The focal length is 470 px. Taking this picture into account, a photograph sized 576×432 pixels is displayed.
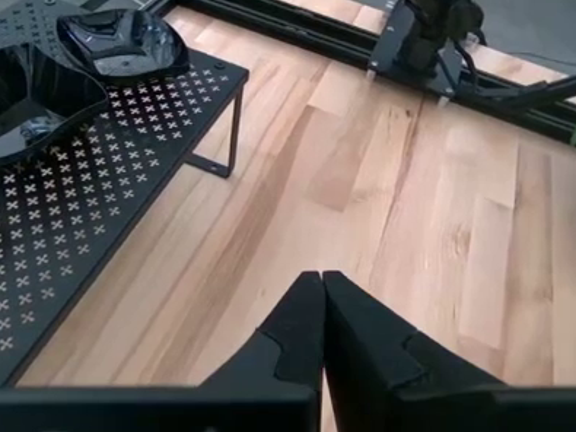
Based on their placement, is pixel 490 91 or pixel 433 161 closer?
pixel 433 161

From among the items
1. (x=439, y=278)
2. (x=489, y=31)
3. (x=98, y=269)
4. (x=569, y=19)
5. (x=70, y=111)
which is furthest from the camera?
(x=569, y=19)

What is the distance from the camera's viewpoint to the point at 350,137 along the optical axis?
58.5 cm

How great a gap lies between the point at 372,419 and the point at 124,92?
13.75 inches

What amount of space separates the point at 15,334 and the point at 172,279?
189 millimetres

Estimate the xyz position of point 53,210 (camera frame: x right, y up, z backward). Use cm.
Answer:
(-14.4, 0.3, -28.6)

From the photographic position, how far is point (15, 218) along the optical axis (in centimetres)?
27.8

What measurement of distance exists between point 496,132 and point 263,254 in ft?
1.28

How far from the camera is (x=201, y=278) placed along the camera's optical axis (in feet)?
1.41

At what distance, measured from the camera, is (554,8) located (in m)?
2.94

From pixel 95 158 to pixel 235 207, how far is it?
18.6cm

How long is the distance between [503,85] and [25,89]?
2.022 feet

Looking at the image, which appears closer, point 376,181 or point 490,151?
point 376,181

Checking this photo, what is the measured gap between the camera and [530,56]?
8.289ft

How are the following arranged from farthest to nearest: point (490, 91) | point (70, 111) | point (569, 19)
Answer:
point (569, 19) → point (490, 91) → point (70, 111)

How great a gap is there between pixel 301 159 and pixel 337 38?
0.26 meters

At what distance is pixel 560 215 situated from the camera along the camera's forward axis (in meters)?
0.56

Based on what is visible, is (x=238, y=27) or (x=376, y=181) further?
(x=238, y=27)

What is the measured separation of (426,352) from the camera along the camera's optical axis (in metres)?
0.07

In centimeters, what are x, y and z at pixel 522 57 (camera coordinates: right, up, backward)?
(124.3, 84.0, -250.0)

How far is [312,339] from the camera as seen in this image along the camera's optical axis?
0.07 m

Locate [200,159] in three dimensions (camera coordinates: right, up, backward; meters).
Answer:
(-0.096, 0.062, -0.515)

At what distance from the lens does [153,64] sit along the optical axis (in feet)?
1.13
